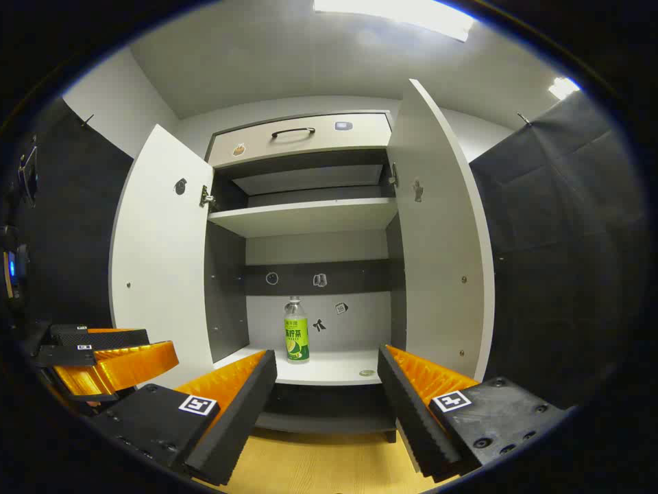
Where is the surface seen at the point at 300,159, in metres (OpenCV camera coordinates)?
(-0.072, -0.256, 0.521)

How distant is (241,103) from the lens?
54.86 inches

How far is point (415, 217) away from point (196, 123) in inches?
81.47

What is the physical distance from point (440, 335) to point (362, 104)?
1.789 metres

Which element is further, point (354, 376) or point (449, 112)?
point (449, 112)

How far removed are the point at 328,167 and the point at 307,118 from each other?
0.178 m

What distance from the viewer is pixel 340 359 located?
0.519 metres

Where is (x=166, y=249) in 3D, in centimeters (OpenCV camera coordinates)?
(-31.1, 0.3, 33.5)

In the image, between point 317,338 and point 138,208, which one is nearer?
point 138,208

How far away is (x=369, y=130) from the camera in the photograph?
495 millimetres

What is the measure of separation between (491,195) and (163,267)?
1.342 m

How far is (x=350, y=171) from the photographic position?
24.25 inches

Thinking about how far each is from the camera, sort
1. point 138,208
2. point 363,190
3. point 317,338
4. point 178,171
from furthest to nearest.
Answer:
point 363,190, point 317,338, point 178,171, point 138,208

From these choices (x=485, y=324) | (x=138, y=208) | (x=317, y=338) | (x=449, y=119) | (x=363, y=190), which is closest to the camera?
(x=485, y=324)

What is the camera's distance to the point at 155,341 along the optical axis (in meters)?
0.264

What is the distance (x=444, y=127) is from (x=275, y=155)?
412 millimetres

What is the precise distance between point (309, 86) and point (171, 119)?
1.238m

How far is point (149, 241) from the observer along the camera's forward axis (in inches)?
11.51

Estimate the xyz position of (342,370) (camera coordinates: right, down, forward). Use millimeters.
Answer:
(35, 335, 447)

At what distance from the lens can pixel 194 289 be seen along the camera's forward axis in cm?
40.8

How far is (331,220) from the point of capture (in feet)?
1.904

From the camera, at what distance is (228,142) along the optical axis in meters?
0.512
